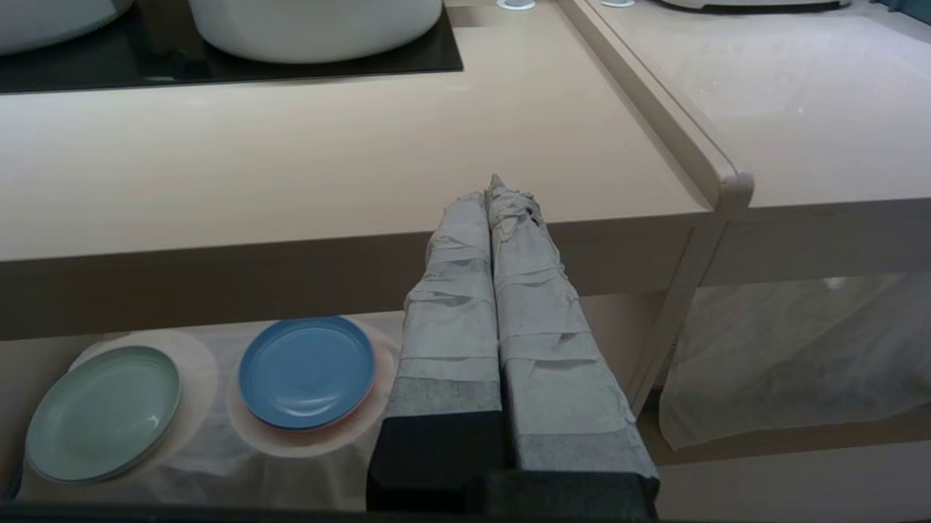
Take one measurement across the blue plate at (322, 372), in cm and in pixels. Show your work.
Real size ≈ 18.9 cm
Edges: (238, 377), (374, 370)
Size in the image = √((374 - 238)² + (377 - 370)²) = 136 px
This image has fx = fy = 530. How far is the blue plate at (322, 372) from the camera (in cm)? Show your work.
Distance from the camera = focal length · real size / size in the image = 530 · 18.9 / 136 = 73.7 cm
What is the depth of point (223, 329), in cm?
82.6
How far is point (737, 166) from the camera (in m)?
0.406
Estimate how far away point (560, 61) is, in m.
0.607
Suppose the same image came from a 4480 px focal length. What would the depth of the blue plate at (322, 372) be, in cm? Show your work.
Distance from the camera = focal length · real size / size in the image = 4480 · 18.9 / 136 = 622.6 cm
